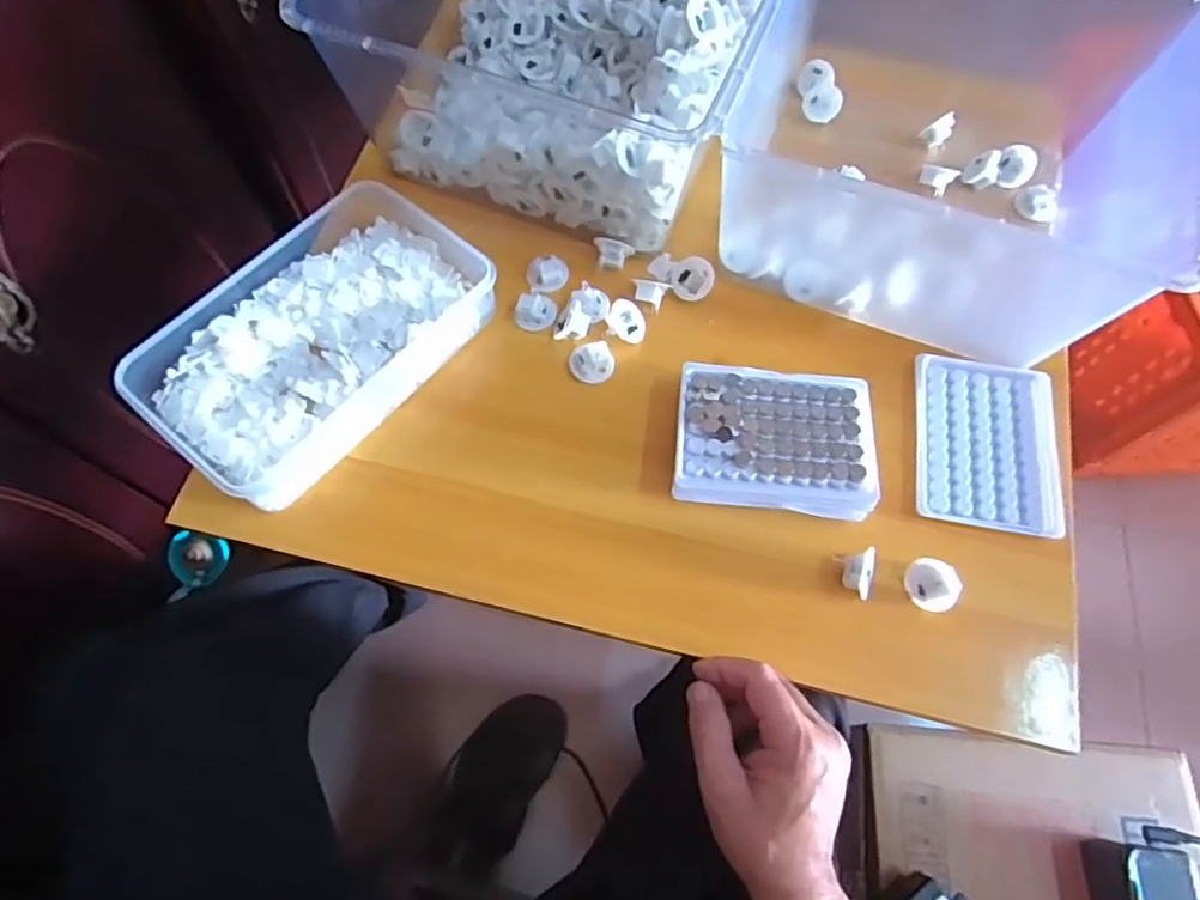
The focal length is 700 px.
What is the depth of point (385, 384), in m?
0.491
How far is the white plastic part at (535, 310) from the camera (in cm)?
54.2
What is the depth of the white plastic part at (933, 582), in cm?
45.7
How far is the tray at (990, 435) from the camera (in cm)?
50.6
